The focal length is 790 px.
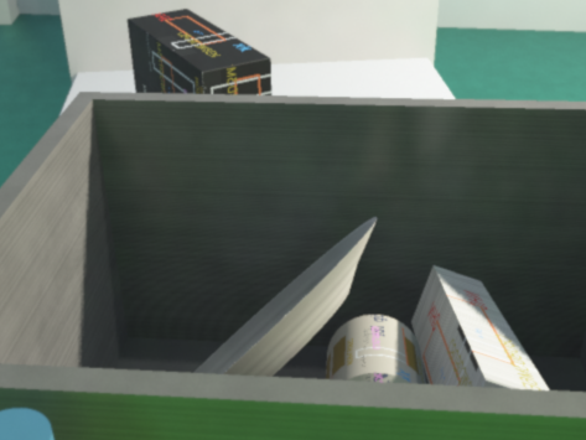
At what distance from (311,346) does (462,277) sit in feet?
0.541

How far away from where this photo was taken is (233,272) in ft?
2.047

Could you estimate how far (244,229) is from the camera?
602 millimetres

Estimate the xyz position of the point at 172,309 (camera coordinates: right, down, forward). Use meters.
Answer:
(-0.099, 0.073, 0.649)

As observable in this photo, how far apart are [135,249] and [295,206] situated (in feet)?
0.441

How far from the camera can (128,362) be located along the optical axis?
64.2 cm

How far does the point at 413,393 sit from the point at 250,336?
0.950 ft

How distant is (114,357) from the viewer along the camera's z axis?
632mm

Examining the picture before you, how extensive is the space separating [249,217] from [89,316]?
0.137 metres

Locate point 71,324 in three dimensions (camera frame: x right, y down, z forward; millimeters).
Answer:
(-149, 70, 530)

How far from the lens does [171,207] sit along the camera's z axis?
0.597 meters

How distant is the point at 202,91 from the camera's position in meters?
0.619

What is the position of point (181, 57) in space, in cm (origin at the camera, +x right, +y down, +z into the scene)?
(-9.1, -13.3, 64.0)

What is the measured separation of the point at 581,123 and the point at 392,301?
0.651 ft

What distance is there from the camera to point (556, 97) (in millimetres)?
2782

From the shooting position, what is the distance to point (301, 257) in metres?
0.611

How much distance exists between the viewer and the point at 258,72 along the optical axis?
637 mm
